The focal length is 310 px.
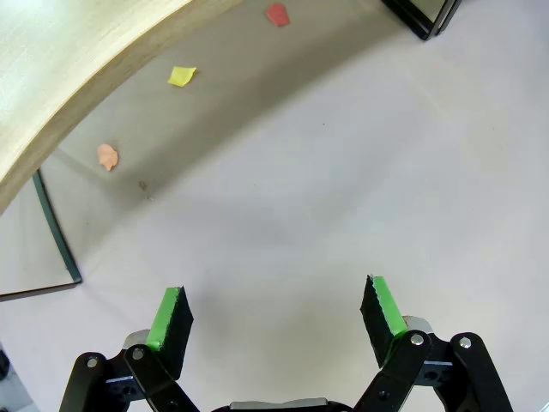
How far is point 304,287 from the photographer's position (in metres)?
0.233

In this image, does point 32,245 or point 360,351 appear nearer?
point 360,351

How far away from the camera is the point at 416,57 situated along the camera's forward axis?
0.234 metres

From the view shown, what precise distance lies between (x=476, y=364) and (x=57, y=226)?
1.122 ft

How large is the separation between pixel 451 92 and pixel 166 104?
0.253 meters

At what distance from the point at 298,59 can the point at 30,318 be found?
1.286 feet

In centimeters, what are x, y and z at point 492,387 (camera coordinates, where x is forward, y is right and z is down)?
(6.4, 6.4, 5.2)

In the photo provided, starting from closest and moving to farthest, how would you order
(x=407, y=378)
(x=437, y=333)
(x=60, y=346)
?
(x=407, y=378) → (x=437, y=333) → (x=60, y=346)

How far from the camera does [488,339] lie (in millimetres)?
211

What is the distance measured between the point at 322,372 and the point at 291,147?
0.183m

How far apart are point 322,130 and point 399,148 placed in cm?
6.4

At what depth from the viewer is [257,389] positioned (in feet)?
0.761

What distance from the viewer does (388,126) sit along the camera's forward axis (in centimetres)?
23.3

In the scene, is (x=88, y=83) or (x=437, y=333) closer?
(x=88, y=83)

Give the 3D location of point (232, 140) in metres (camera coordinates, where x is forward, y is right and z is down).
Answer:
(0.246, -0.034, -0.057)

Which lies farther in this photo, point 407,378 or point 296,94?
point 296,94

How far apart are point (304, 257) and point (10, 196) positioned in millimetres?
197

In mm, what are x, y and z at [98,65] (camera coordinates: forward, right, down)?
(87, -61, -50)

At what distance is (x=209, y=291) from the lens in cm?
24.1

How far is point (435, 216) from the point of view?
22.5cm

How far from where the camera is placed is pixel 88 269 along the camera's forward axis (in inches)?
10.04

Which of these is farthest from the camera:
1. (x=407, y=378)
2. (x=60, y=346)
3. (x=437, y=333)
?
(x=60, y=346)

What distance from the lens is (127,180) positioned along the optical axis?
25.5 centimetres
